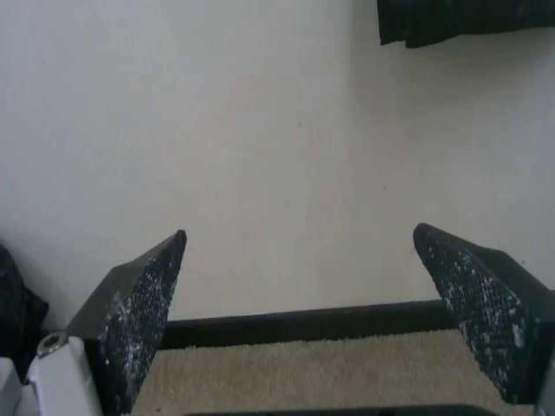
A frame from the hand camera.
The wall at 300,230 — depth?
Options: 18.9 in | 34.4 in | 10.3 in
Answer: 18.9 in
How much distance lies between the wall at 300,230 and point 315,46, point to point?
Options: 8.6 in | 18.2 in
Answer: 8.6 in
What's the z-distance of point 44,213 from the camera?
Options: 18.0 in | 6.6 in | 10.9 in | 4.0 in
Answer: 18.0 in
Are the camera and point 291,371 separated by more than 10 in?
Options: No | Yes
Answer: Yes
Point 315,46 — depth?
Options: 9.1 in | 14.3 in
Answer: 14.3 in
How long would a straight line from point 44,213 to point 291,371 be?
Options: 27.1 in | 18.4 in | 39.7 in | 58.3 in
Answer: 18.4 in
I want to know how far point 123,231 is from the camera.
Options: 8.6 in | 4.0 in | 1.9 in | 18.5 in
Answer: 18.5 in
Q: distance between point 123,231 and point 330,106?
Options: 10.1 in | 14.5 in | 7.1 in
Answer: 14.5 in
